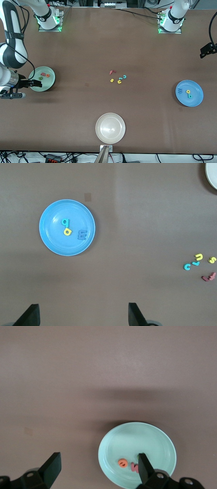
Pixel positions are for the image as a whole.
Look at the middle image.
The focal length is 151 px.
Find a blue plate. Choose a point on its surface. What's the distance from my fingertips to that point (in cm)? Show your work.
Where the fingertips would meet: pixel (84, 306), depth: about 16.4 cm
Blue plate: pixel (52, 239), depth: about 55.5 cm
Ahead = object depth - fingertip depth = 55.5 - 16.4 = 39.1 cm
Right of the fingertips: about -14.2 cm
Down from the fingertips: about -9.6 cm
Distance = sqrt(ahead^2 + right^2 + down^2) = sqrt(39.1^2 + (-14.2)^2 + (-9.6)^2) = 42.7 cm
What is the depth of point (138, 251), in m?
0.568
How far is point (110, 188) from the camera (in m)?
0.535
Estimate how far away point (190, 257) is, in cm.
57.1
